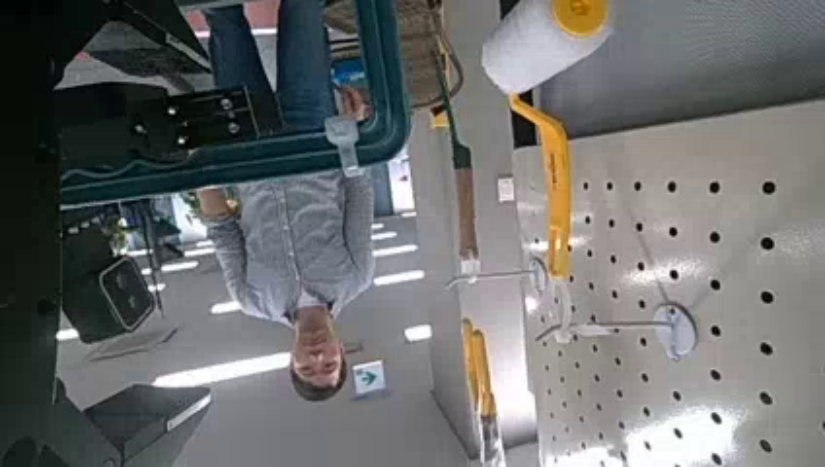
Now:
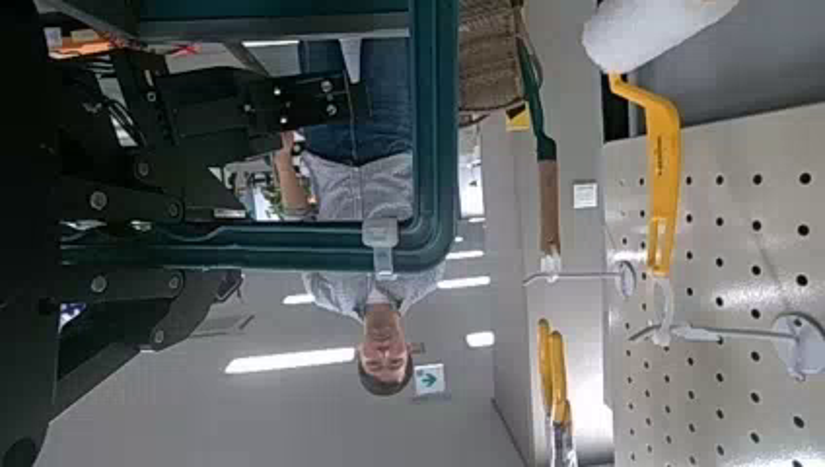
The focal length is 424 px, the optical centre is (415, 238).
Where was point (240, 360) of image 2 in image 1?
[165, 377]
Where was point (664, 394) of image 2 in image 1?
[576, 378]
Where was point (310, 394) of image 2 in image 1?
[245, 405]
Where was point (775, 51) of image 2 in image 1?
[647, 72]
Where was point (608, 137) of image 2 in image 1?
[517, 143]
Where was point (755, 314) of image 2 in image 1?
[642, 304]
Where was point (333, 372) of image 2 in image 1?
[264, 381]
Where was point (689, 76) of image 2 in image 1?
[583, 89]
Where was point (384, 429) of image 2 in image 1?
[325, 432]
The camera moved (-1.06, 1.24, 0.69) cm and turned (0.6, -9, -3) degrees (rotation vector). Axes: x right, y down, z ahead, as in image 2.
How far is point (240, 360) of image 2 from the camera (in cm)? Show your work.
In image 1: (165, 377)
Lens distortion: small
With the camera's turn undone = (165, 377) rotated by (-0.6, 9, 3) degrees = (241, 361)
Disparity in x = 241 - 240 = 1 px, too small to triangulate
Estimated depth ≈ 342.7 cm
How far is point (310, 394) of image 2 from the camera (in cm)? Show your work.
In image 1: (245, 405)
Lens distortion: small
With the camera's turn undone = (245, 405) rotated by (-0.6, 9, 3) degrees = (310, 395)
Disparity in y = 395 - 394 = 1 px, too small to triangulate
Estimated depth ≈ 313.2 cm
